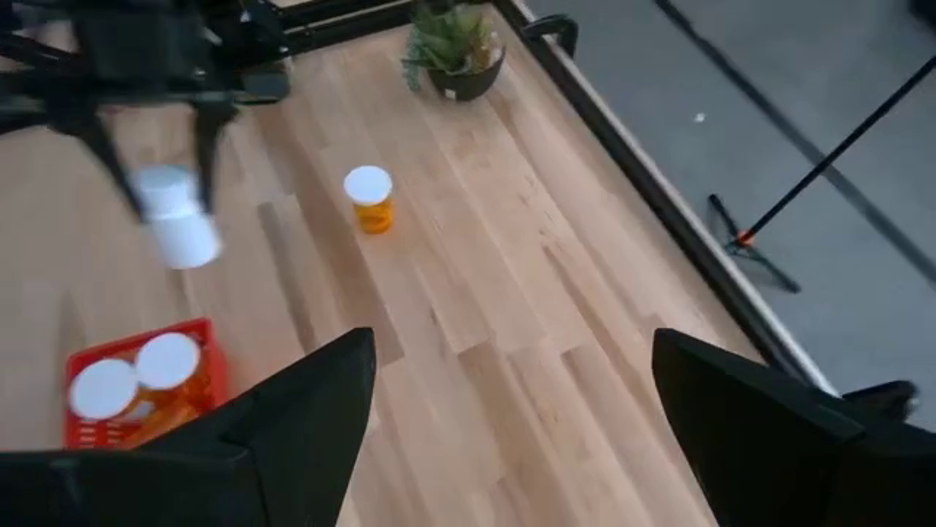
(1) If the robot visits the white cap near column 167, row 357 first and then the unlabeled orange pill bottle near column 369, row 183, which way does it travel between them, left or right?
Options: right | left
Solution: right
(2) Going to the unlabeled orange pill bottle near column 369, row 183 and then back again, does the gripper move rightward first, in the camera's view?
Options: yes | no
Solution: no
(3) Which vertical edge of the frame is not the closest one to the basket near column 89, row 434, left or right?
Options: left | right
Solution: right
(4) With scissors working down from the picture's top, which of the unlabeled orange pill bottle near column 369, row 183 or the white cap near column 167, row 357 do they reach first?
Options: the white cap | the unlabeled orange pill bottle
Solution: the unlabeled orange pill bottle
